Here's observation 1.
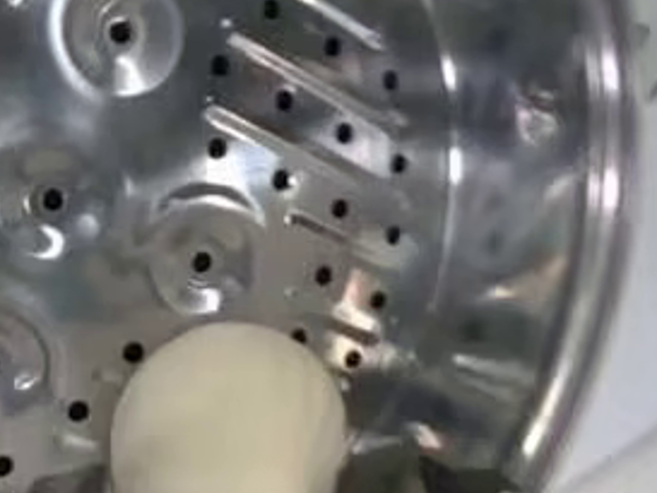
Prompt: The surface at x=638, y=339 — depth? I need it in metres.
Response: In this image, the depth of the surface at x=638, y=339 is roughly 0.576 meters.

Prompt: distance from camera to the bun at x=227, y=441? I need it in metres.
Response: From where the picture was taken, the bun at x=227, y=441 is about 0.237 meters away.

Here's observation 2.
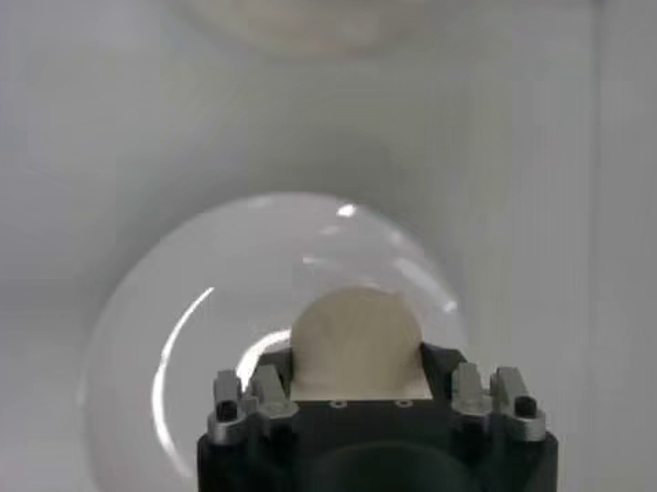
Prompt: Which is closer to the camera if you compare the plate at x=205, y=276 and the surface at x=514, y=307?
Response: Of the two, the plate at x=205, y=276 and the surface at x=514, y=307, the one nearest the camera is the plate at x=205, y=276.

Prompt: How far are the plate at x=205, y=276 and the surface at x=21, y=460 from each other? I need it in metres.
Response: Between the plate at x=205, y=276 and the surface at x=21, y=460, the distance is 0.184 meters.

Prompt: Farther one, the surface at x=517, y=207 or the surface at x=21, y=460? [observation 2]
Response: Of the surface at x=517, y=207 and the surface at x=21, y=460, the one with the larger depth is the surface at x=517, y=207.

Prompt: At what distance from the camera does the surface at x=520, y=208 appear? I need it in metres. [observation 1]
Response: Looking through the camera, the surface at x=520, y=208 is about 0.259 meters away.

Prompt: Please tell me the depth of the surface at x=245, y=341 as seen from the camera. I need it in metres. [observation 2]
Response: From the lens, the surface at x=245, y=341 is about 0.368 meters away.

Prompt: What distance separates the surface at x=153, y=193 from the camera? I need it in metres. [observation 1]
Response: From where the picture was taken, the surface at x=153, y=193 is about 0.239 meters away.

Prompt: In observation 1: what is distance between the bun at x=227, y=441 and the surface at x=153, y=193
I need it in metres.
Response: The vector from the bun at x=227, y=441 to the surface at x=153, y=193 has a length of 0.079 meters.

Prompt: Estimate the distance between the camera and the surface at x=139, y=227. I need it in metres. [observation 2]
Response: In camera coordinates, the surface at x=139, y=227 has a depth of 0.351 meters.

